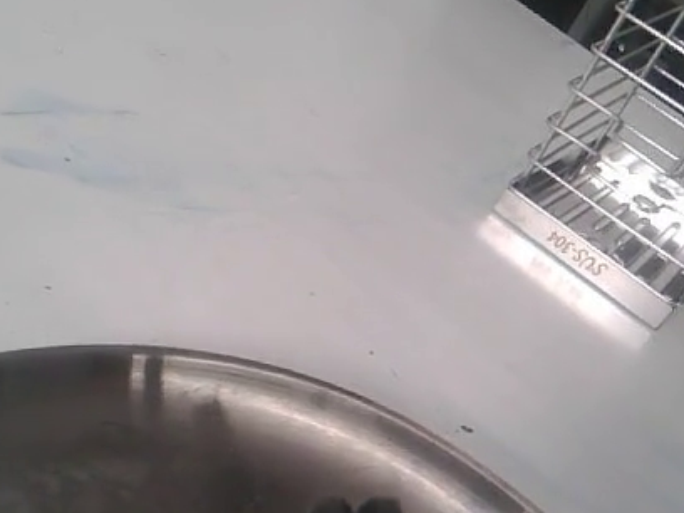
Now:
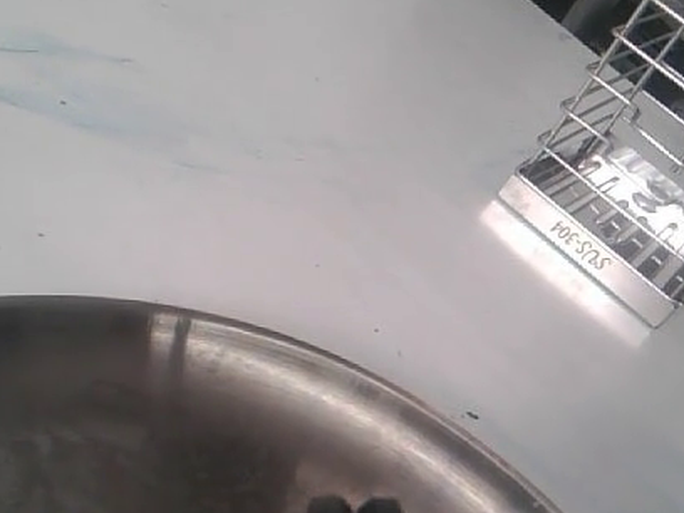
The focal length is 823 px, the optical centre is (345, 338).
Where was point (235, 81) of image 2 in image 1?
[231, 121]
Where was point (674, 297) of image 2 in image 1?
[673, 298]
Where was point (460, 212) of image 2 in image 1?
[456, 229]
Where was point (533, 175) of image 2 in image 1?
[528, 187]
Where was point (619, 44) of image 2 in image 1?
[599, 59]
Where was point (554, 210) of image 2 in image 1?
[548, 221]
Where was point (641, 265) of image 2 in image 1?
[639, 269]
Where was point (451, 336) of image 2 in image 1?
[446, 353]
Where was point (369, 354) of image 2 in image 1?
[364, 377]
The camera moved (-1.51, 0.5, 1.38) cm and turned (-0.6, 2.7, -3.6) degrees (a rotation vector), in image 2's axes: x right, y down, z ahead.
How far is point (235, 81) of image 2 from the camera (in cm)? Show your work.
Match in image 1: (231, 121)
Lens distortion: small
Without the rotation = (231, 121) rotated by (0.6, -2.7, 3.6) degrees = (205, 102)
Disparity in x = 205 - 235 = -30 px
Pixels from centre = 205 - 345 = -140 px
Depth = (focal length * move right - pixels from centre * move ahead) / disparity = (823 * (-1.51) - (-140) * 1.38) / (-30) = (-1242.73 - (-193.2)) / (-30) = -1049.53 / (-30) = 35.0 cm
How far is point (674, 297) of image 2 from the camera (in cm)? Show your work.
Match in image 1: (673, 298)
Lens distortion: small
Without the rotation = (673, 298) rotated by (0.6, -2.7, 3.6) degrees = (631, 309)
Disparity in x = 631 - 674 = -43 px
Pixels from centre = 631 - 345 = 286 px
Depth = (focal length * move right - pixels from centre * move ahead) / disparity = (823 * (-1.51) - 286 * 1.38) / (-43) = (-1242.73 - 394.68) / (-43) = -1637.41 / (-43) = 38.1 cm
